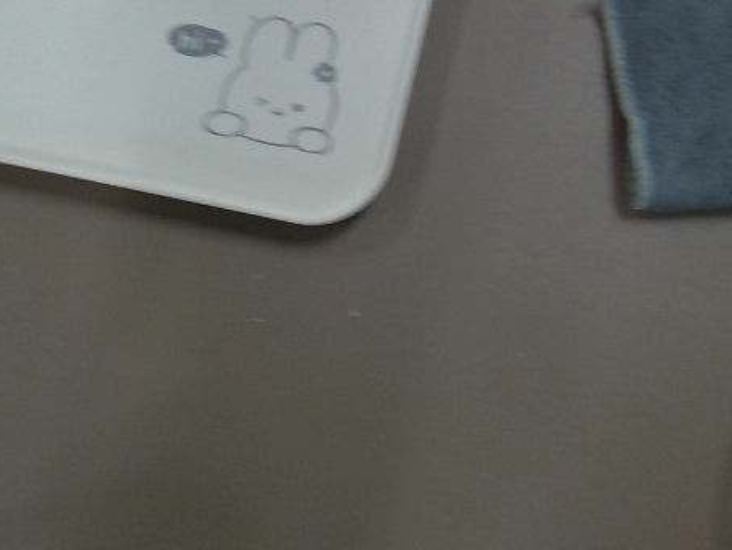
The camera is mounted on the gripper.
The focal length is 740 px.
Could you estimate how far the point at (352, 19) is from the camera?
A: 107 mm
B: 236 mm
C: 350 mm
D: 159 mm
Answer: C
Could you work out the distance between the point at (630, 437) and the point at (384, 143)?
A: 166 mm
B: 261 mm
Answer: A
i need the depth for the point at (360, 422)
A: 201 mm
B: 128 mm
C: 494 mm
D: 315 mm
Answer: D
For this image, determine the depth of the point at (630, 437).
A: 557 mm
B: 311 mm
Answer: B
Does the point at (173, 454) lie beyond 200 mm of the camera?
A: Yes
B: No
Answer: A
How far is the point at (384, 143) from me, looking through this camera?
A: 67 mm
B: 196 mm
C: 114 mm
D: 336 mm
Answer: D
Looking at this photo, what's the depth of the point at (368, 2)?
A: 207 mm
B: 598 mm
C: 1017 mm
D: 351 mm
Answer: D
For this image, determine the depth of the point at (302, 403).
A: 204 mm
B: 131 mm
C: 317 mm
Answer: C
